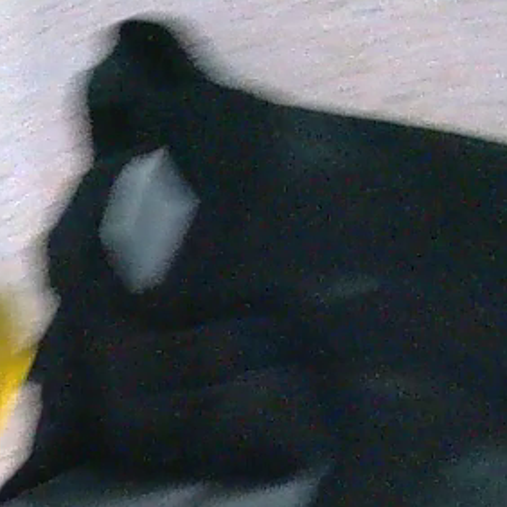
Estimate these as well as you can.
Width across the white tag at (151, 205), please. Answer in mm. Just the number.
27
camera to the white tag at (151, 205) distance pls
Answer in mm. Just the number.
228
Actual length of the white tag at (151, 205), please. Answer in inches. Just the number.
1.7
